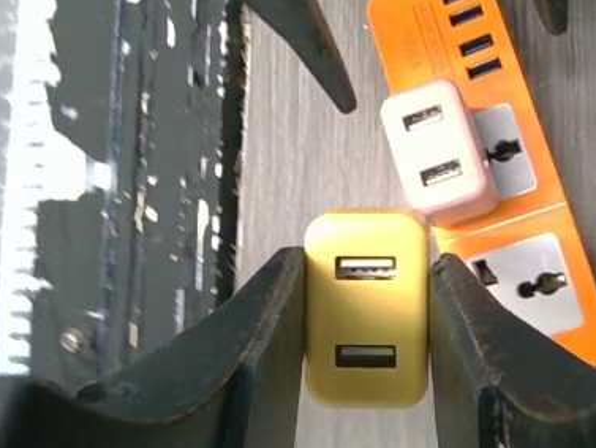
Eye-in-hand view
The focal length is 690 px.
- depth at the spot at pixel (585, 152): 10.0 inches
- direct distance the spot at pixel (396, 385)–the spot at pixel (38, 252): 10.5 inches
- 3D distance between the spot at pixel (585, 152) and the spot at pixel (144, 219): 8.0 inches
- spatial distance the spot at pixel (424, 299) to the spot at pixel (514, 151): 4.8 inches
